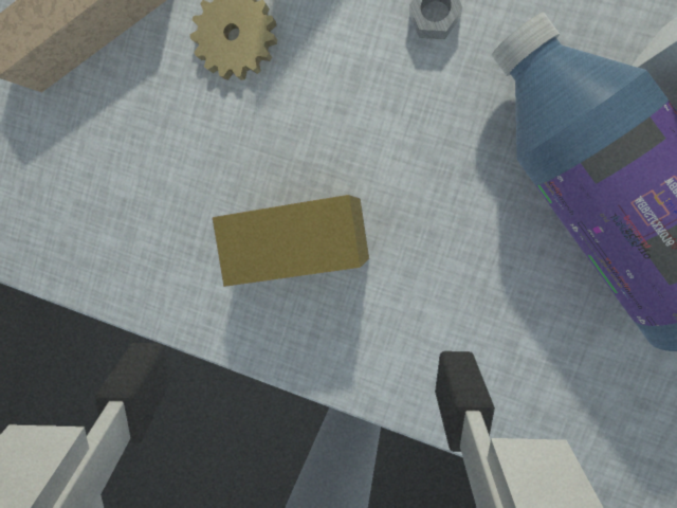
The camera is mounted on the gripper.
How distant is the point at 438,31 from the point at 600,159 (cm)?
11.7
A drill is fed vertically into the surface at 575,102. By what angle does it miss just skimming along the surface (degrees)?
55
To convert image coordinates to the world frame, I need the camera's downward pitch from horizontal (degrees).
80
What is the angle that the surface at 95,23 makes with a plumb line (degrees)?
0
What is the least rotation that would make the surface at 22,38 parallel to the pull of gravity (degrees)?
90
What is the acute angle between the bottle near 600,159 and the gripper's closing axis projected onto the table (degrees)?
53
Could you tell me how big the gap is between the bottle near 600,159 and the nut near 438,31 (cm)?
3.2
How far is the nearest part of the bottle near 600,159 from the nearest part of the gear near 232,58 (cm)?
12.7
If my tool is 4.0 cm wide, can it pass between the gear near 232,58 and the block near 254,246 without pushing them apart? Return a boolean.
True
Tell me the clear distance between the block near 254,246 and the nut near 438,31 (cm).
9.9
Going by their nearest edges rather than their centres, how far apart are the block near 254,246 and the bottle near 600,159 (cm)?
8.7
